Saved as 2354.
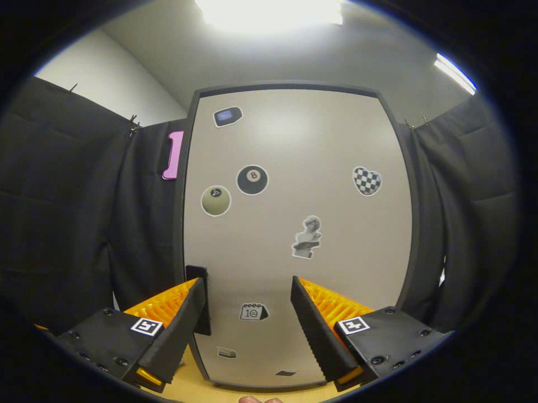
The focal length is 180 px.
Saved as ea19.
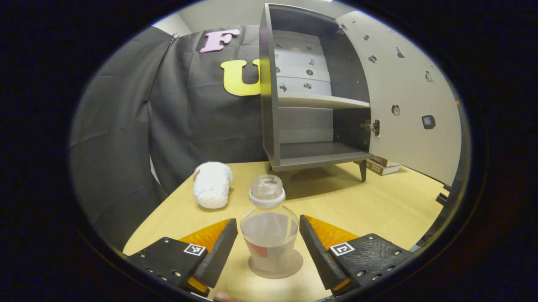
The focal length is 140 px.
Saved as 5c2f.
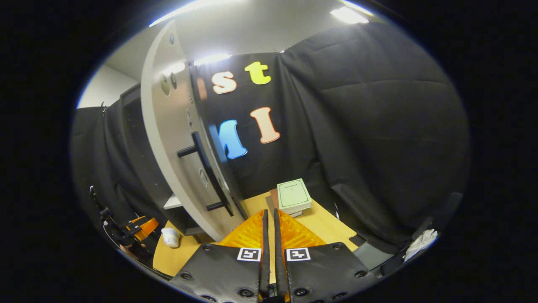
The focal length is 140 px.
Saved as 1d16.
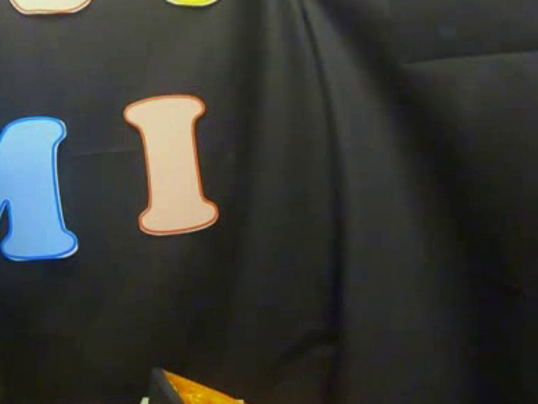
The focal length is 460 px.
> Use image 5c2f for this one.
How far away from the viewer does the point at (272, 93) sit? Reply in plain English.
Looks like 102.4 cm.
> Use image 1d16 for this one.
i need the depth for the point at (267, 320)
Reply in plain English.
Estimated at 97.9 cm.
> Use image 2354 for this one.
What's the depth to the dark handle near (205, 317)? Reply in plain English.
20.4 cm, roughly.
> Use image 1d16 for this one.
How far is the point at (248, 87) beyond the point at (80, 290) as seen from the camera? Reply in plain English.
That's about 16.8 cm.
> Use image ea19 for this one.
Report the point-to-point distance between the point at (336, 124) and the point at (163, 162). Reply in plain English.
Approximately 105.6 cm.
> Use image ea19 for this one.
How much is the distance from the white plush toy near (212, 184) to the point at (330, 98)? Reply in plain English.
Roughly 44.8 cm in a straight line.
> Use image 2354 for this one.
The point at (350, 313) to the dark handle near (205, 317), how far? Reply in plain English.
That's roughly 22.5 cm.
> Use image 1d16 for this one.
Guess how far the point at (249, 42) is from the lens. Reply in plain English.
Approximately 97.3 cm.
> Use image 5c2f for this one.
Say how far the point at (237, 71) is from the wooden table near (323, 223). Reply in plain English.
Estimated: 135.9 cm.
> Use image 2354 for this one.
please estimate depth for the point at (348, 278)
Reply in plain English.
22.0 cm or so.
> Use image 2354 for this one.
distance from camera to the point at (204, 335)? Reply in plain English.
About 21.0 cm from the camera.
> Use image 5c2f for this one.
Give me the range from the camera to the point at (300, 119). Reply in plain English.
Looks like 103.0 cm.
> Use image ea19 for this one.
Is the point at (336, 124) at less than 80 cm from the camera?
Yes.
